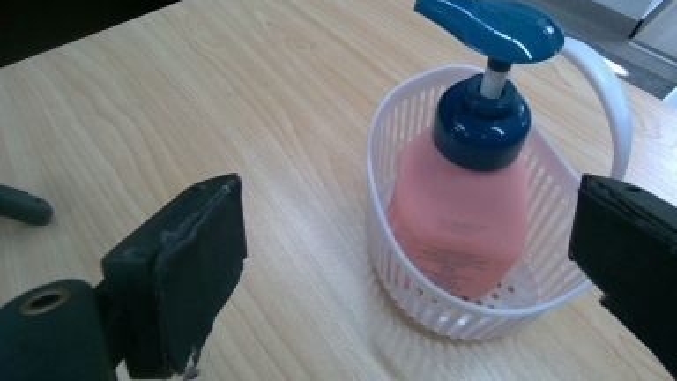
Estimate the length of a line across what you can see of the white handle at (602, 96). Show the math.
Real size ~ 5.1 cm
Endpoints: (581, 43), (628, 161)
Size in pixels = sqrt((628 - 581)**2 + (161 - 43)**2) = 127 px
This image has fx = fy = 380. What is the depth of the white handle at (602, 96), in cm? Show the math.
Distance from the camera = focal length * real size / size in pixels = 380 * 5.1 / 127 = 15.3 cm
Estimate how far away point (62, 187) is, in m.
0.287
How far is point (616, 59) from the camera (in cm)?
134.1
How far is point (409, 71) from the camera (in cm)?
36.7
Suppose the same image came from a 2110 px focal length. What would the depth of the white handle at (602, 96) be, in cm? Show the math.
Distance from the camera = focal length * real size / size in pixels = 2110 * 5.1 / 127 = 84.7 cm
